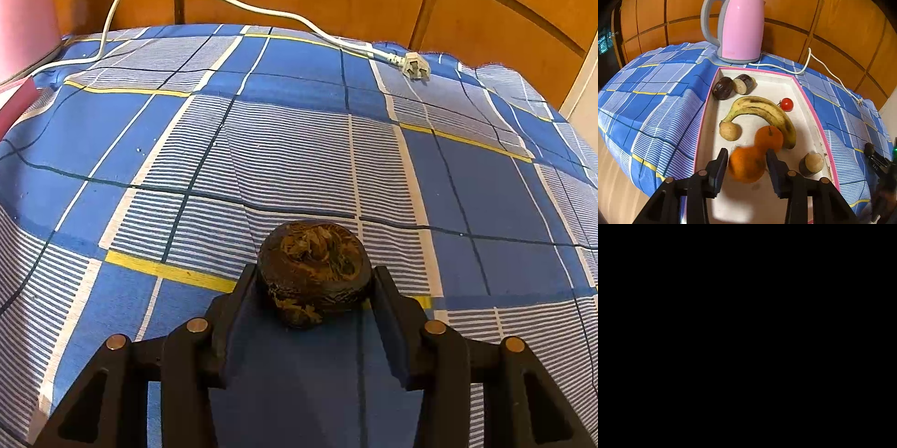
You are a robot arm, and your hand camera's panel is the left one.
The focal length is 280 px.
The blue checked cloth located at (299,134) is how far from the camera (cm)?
19.7
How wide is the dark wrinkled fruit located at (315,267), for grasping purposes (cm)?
4.3
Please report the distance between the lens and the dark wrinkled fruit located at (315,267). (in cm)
10.3
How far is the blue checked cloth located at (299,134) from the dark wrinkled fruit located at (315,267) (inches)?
4.7
